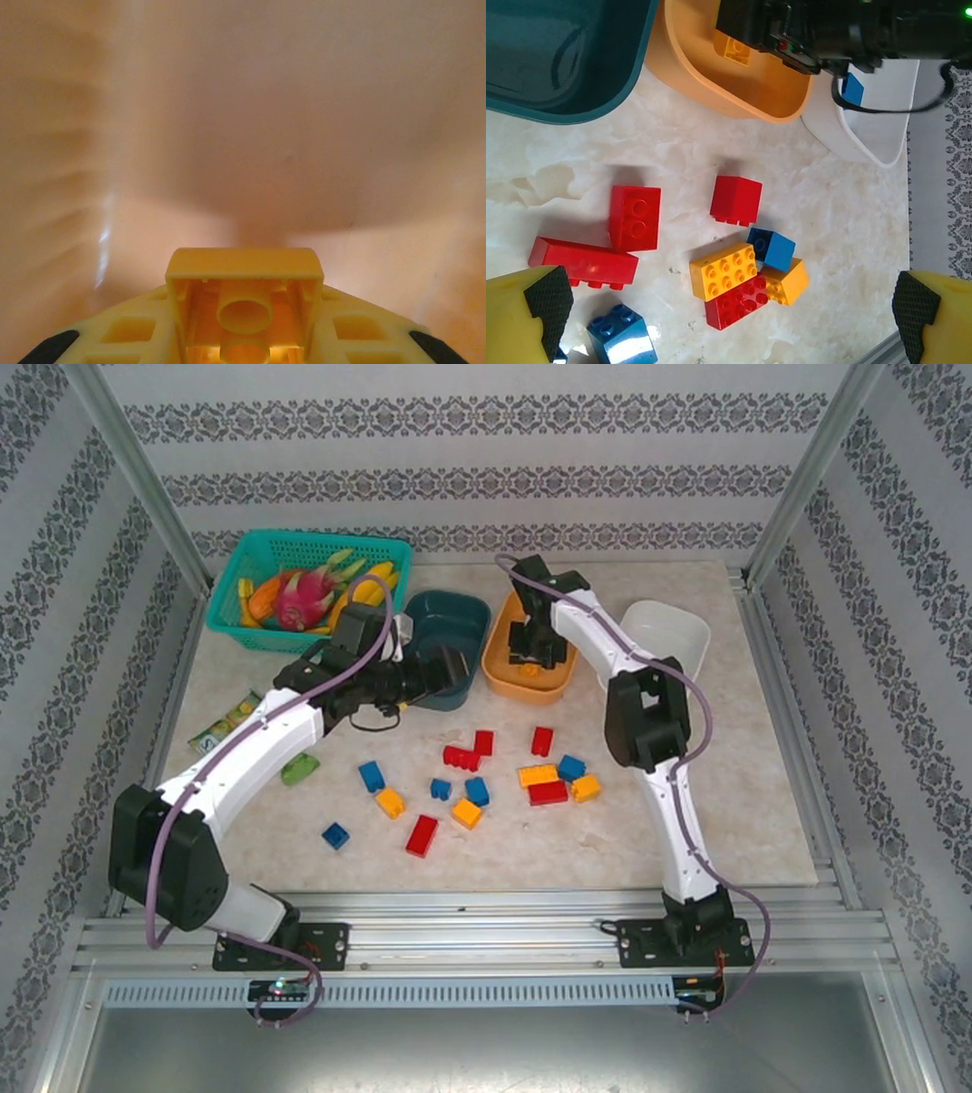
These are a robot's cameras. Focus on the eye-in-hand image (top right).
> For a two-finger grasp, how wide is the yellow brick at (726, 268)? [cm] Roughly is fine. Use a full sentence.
Width-wise, the yellow brick at (726, 268) comes in at 4 cm.
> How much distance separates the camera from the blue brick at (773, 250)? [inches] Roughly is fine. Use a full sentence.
The estimated depth of the blue brick at (773, 250) from the camera is 14 in.
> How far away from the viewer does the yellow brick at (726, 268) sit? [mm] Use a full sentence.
The yellow brick at (726, 268) has a depth from the camera of 323 mm.
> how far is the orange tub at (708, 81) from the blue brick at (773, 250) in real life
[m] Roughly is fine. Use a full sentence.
The blue brick at (773, 250) and the orange tub at (708, 81) sit about 0.18 m from each other.
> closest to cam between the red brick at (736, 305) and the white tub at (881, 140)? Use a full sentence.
Checking the red brick at (736, 305) against the white tub at (881, 140), the one with less depth is the red brick.
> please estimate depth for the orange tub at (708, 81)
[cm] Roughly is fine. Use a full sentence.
The z-distance from the camera to the orange tub at (708, 81) is 26 cm.
